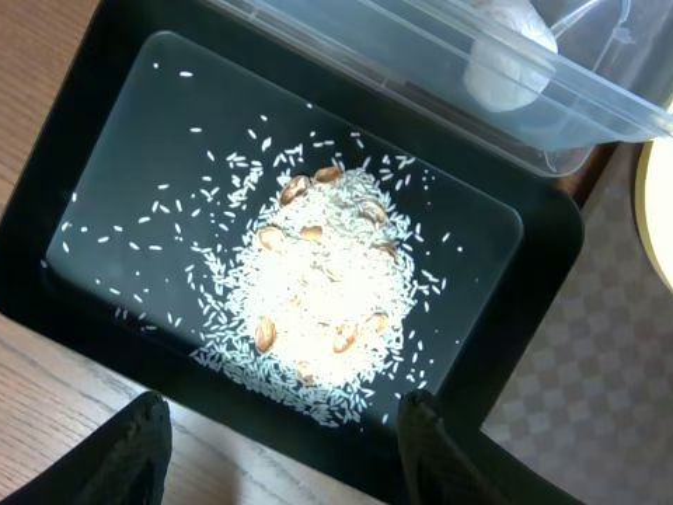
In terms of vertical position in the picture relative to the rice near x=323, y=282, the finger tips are further down.
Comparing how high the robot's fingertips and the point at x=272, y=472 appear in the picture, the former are higher.
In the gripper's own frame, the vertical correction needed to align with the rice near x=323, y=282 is 6 cm down.
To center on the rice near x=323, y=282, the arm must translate right.
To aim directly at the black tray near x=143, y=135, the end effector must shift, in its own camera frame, up.
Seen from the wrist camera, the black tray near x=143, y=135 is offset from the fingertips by 8 cm to the left.
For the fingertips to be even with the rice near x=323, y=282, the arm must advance 16 cm.
